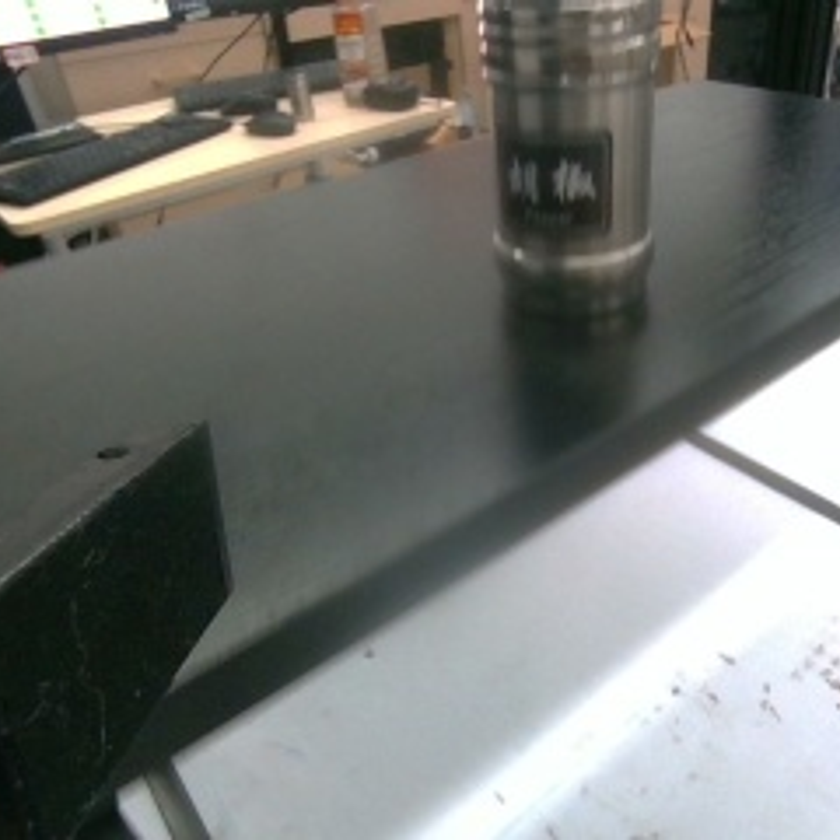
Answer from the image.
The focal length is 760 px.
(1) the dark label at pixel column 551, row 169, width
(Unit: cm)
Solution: 2.5 centimeters.
